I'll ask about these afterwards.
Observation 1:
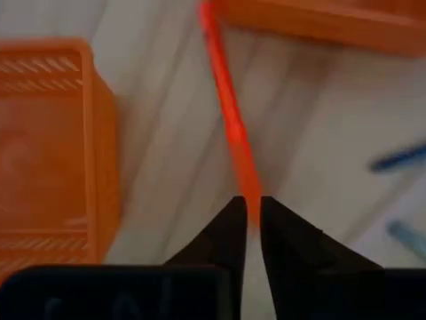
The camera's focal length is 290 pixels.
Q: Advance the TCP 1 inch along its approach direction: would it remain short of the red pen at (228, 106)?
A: yes
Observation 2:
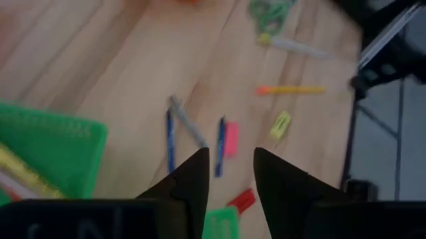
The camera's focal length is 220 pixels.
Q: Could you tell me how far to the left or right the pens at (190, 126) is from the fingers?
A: left: 1.8 inches
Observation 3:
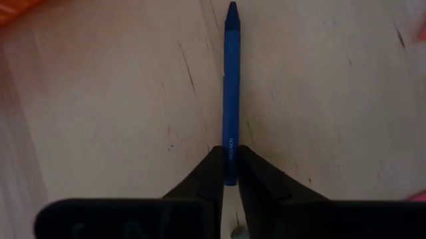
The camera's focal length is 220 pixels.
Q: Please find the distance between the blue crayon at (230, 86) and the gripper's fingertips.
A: 1.7 inches
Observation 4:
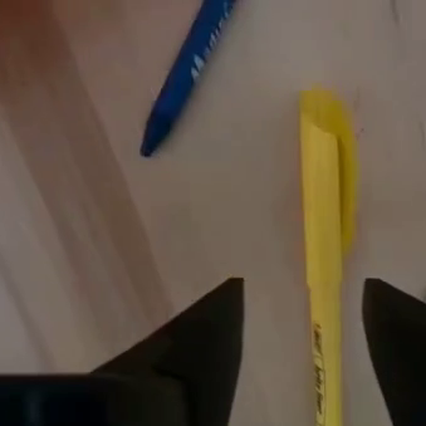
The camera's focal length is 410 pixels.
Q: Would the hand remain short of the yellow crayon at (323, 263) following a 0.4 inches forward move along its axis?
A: yes
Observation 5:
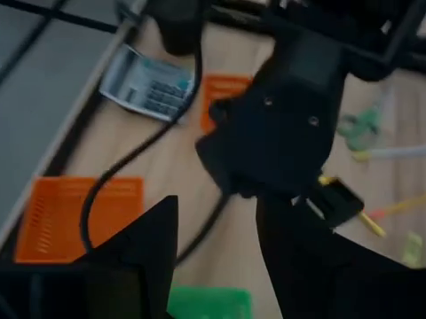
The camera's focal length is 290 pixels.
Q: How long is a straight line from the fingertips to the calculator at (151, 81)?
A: 17.5 inches
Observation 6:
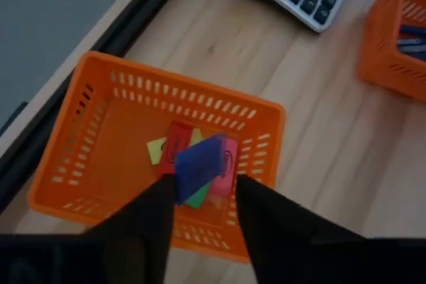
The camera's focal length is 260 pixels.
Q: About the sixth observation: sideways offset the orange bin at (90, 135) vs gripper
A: left: 3.5 inches
